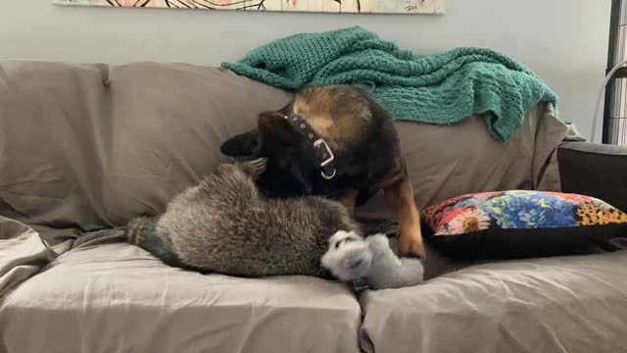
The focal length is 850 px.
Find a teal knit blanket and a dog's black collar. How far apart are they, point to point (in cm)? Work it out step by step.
Teal knit blanket: pixel (405, 76), depth ≈ 222.7 cm
Dog's black collar: pixel (317, 145), depth ≈ 179.0 cm
Difference in the image plane ≈ 30.2 cm
Depth difference = 222.7 − 179.0 = 43.7 cm
Total distance = √(difference in the image plane² + depth difference²) = √(30.2² + 43.7²) = 53.1 cm
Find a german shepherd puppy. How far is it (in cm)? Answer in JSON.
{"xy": [334, 154], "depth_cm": 185.0}
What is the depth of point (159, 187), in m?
2.059
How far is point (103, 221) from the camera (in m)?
2.089
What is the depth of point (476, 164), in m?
2.170
